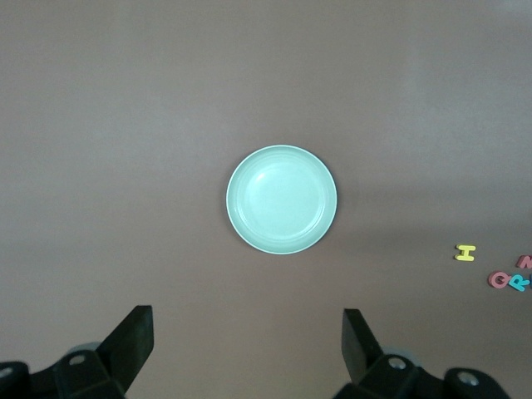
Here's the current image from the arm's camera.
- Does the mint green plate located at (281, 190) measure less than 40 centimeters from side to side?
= yes
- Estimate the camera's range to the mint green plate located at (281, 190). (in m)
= 0.603
